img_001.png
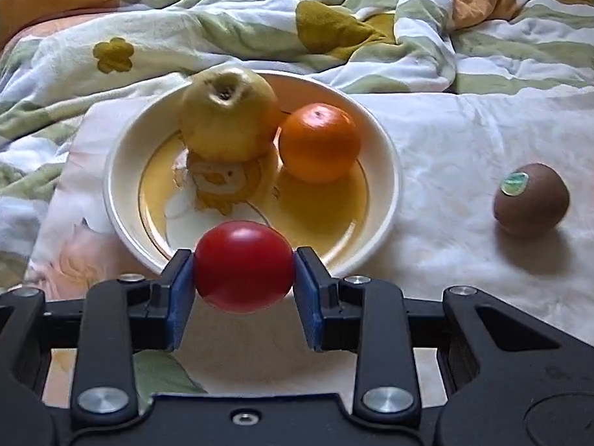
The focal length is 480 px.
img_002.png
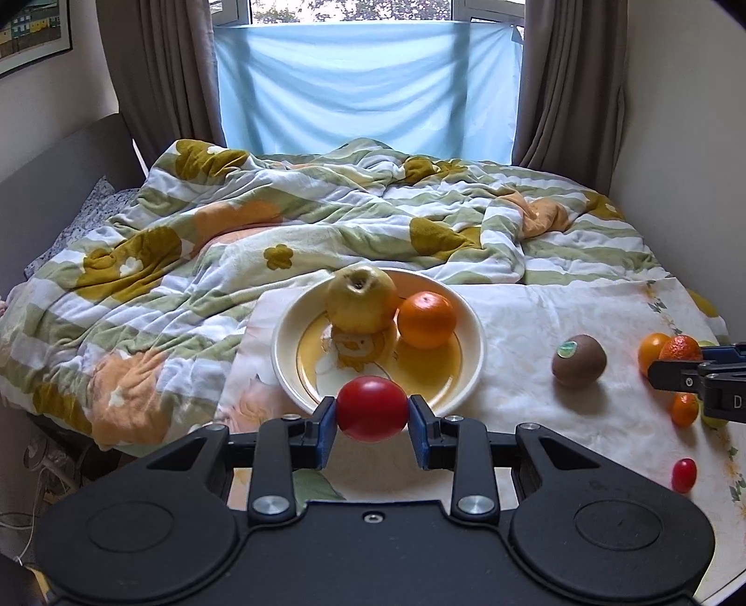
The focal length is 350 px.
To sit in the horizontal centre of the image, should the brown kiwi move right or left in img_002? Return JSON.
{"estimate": "left"}

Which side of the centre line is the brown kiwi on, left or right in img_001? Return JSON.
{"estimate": "right"}

